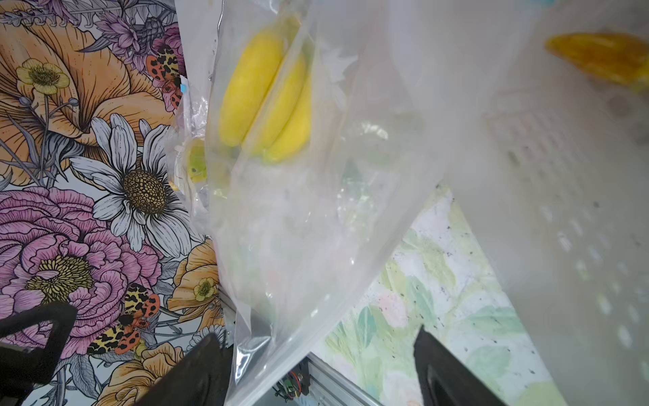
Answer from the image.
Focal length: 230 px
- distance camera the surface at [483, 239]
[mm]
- 171mm from the camera.
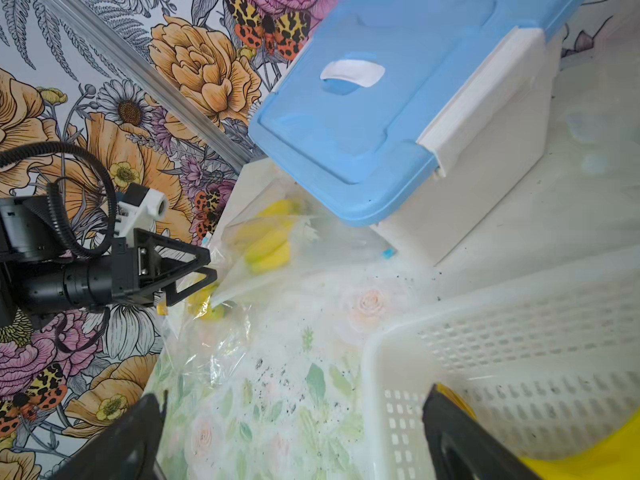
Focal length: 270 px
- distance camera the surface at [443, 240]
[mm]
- 321mm from the camera.
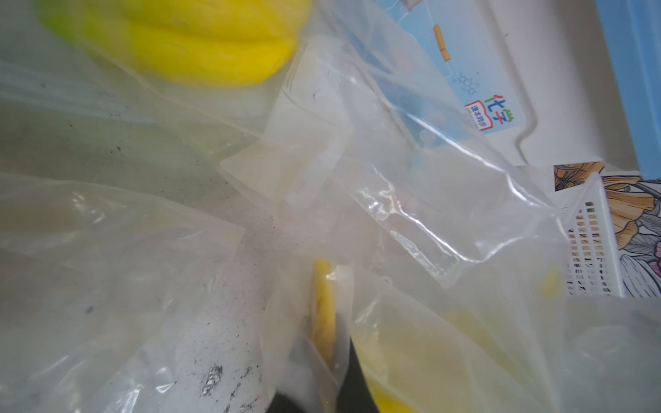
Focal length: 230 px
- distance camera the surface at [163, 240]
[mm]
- 148mm from the camera.
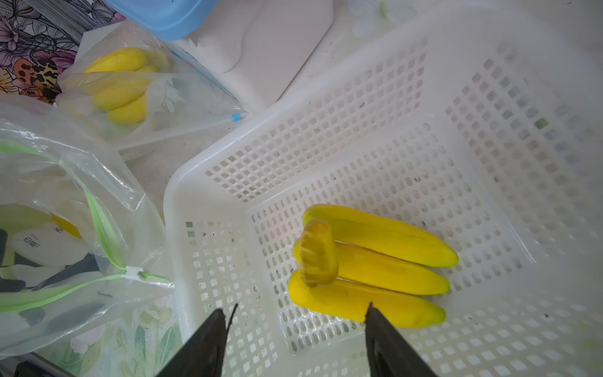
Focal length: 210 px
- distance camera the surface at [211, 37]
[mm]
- 197mm from the camera.
